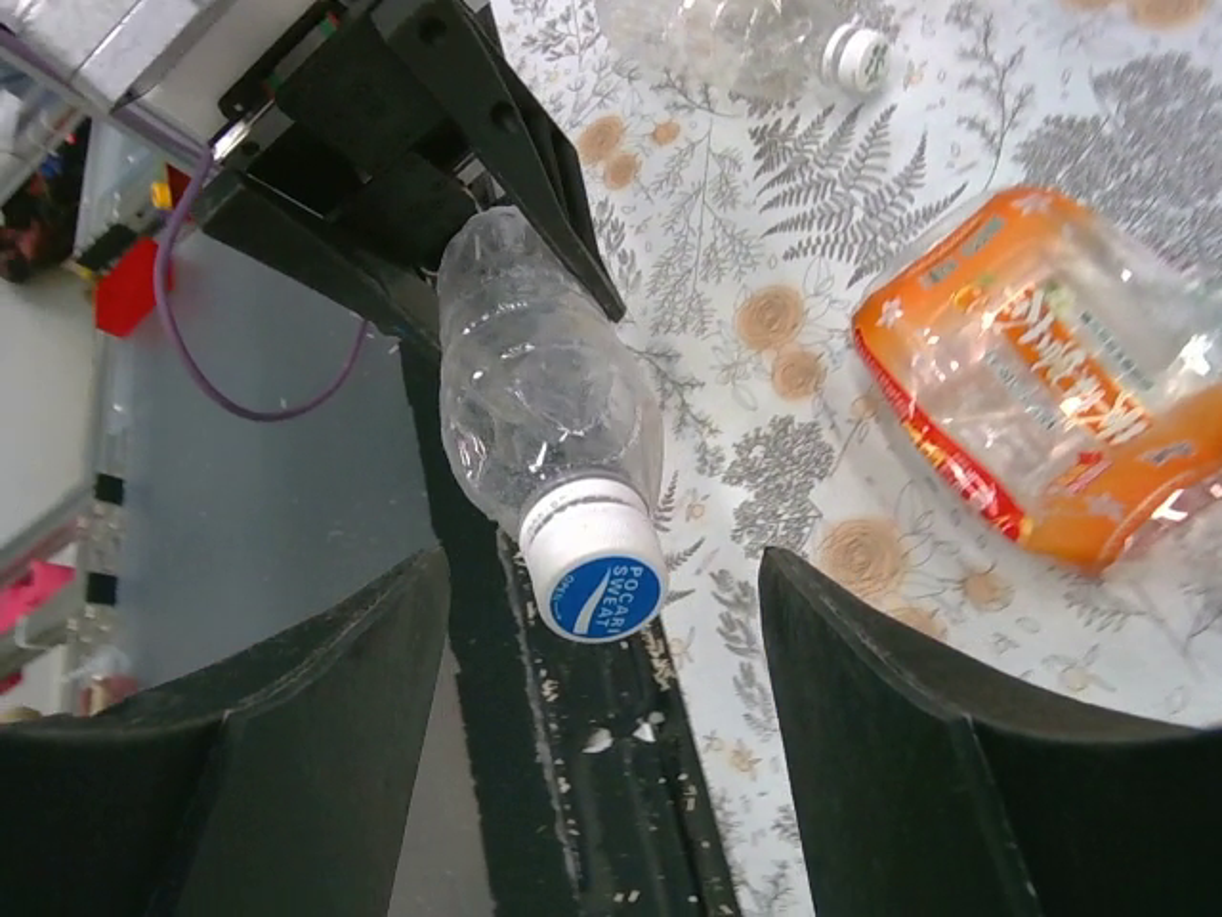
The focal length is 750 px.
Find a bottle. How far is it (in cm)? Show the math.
Pixel: (548, 405)
Endpoints: (461, 482), (640, 372)
Span in the image = √((640 - 461)² + (482 - 372)²) = 210 px
Actual span ≈ 5.5 cm
Depth = focal length × actual span / span in the image = 750 × 5.5 / 210 = 19.6 cm
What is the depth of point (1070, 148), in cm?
36.4
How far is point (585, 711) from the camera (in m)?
0.411
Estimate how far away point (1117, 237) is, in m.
0.281
